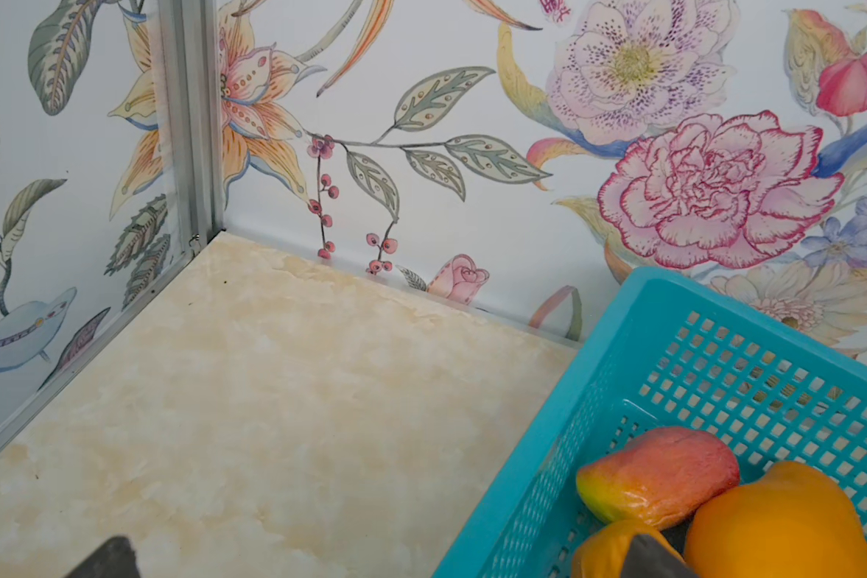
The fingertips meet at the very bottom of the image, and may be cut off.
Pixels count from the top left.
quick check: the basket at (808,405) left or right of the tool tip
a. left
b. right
b

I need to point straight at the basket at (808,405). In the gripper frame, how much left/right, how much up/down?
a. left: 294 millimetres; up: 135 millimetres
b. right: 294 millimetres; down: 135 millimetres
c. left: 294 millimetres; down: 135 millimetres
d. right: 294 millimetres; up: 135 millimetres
b

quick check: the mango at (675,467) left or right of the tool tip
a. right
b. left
a

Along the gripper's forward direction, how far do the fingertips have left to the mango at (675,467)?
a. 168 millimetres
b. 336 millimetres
a

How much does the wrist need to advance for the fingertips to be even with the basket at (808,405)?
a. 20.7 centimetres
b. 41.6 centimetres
a

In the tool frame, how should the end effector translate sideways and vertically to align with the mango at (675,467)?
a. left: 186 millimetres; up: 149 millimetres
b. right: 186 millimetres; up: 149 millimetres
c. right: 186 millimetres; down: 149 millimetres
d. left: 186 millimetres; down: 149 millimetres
c

